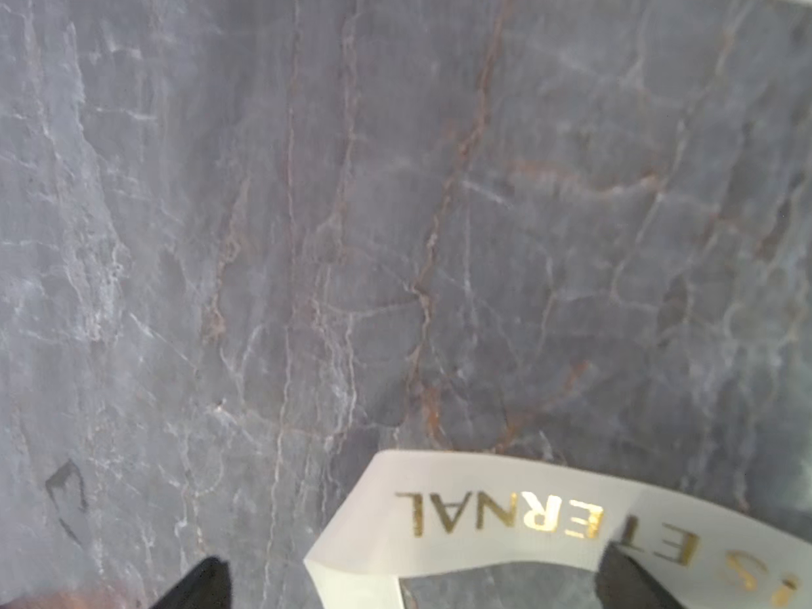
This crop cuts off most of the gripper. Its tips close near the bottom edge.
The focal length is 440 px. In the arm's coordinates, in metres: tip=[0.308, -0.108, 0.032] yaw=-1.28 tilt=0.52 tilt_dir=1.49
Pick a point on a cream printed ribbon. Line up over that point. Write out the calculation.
Cream printed ribbon: at (433, 512)
Where the gripper would land: (449, 520)
Gap right in the picture ~ -0.004 m
Gap up in the picture ~ 0.000 m
Picture right, in the arm's axes = (cos(yaw), sin(yaw)) = (cos(-1.28), sin(-1.28)) = (0.287, -0.958)
Picture up, in the arm's axes = (-sin(yaw), cos(yaw)) = (0.958, 0.287)
Move = gap right * picture right + gap up * picture up = -0.004 * (0.287, -0.958) + 0.000 * (0.958, 0.287) = (-0.001, 0.004) m
New position = tip + move = (0.308, -0.108) + (-0.001, 0.004) = (0.307, -0.104) m
Distance to move = sqrt((-0.001)**2 + 0.004**2) = 0.004 m
Lined up to begin with (within 0.02 m)? 0.004 < 0.02, so yes
